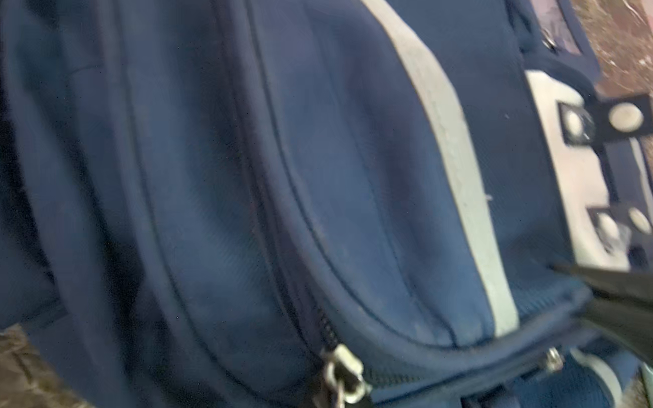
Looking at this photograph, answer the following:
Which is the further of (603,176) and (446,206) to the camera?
(603,176)

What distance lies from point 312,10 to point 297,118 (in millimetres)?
39

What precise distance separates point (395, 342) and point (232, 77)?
7.7 centimetres

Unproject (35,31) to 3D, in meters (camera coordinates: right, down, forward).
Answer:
(-0.104, -0.058, 0.121)

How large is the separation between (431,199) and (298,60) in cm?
5.3

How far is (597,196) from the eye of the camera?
0.547 feet

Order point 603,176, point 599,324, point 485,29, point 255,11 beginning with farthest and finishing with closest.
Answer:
1. point 603,176
2. point 485,29
3. point 599,324
4. point 255,11

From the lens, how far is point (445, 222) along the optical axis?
9.7 cm

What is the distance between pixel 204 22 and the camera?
10.4cm

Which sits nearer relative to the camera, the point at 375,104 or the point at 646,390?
the point at 375,104

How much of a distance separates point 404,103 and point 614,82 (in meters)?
0.547

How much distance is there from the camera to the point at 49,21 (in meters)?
0.123

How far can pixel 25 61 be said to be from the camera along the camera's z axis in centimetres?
11.8

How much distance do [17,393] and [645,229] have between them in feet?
1.020

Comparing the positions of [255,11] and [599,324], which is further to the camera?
[599,324]

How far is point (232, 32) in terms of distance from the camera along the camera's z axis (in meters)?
0.088

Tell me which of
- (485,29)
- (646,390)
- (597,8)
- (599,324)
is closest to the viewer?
(599,324)

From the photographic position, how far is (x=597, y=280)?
11.7 cm

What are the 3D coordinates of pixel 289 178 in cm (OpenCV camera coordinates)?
(-0.9, -0.6, 8.3)

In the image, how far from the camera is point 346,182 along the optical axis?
0.297 ft

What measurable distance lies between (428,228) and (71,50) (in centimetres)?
13.3

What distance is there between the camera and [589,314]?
0.385 ft

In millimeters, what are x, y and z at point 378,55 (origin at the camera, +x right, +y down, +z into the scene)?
(16, -43, 103)
